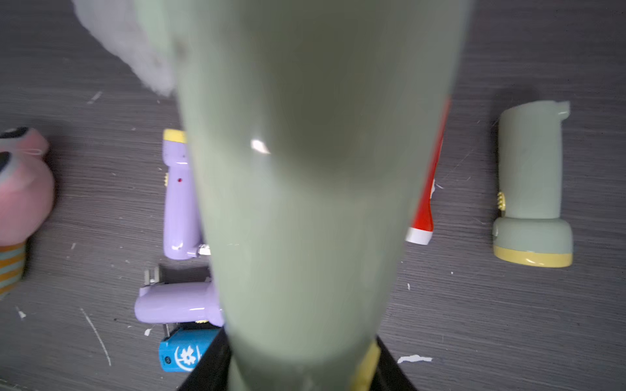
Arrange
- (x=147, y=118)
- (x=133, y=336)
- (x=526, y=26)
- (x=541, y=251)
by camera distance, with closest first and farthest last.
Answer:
(x=541, y=251) < (x=526, y=26) < (x=147, y=118) < (x=133, y=336)

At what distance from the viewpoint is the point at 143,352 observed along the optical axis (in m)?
0.275

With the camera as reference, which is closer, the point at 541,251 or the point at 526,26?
the point at 541,251

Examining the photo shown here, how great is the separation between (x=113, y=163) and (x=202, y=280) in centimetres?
17.1

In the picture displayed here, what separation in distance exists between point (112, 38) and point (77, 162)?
187mm

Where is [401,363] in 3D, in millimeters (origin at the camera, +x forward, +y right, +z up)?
(227, 104, -160)

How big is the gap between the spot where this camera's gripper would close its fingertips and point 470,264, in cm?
20.0

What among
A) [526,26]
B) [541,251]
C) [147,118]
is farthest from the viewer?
[147,118]

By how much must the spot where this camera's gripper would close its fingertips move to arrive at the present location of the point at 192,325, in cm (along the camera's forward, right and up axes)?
(15.9, -12.6, -8.8)

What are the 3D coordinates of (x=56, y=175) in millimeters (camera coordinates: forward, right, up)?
(278, -312, 27)

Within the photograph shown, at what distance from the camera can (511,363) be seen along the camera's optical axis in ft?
0.690

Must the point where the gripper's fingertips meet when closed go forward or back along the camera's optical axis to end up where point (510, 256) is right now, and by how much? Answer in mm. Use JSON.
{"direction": "forward", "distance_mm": 85}

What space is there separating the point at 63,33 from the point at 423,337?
522 mm

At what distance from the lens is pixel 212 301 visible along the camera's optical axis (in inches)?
8.51

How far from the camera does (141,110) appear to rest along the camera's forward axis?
25.4cm

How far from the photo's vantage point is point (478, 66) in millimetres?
201

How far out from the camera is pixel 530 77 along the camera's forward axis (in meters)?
0.196

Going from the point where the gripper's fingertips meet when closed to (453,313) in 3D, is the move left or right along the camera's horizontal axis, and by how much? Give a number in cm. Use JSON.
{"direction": "right", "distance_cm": 15.0}

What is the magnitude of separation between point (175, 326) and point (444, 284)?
303mm

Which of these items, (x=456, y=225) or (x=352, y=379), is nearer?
(x=352, y=379)

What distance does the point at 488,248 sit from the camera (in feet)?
0.684

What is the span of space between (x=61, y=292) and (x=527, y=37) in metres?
0.582

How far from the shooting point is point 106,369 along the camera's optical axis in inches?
11.26

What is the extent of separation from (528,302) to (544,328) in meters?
0.026

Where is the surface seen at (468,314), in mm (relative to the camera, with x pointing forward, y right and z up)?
(214, 164, -107)

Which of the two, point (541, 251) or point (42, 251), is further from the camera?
point (42, 251)

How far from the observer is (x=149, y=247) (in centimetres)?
26.4
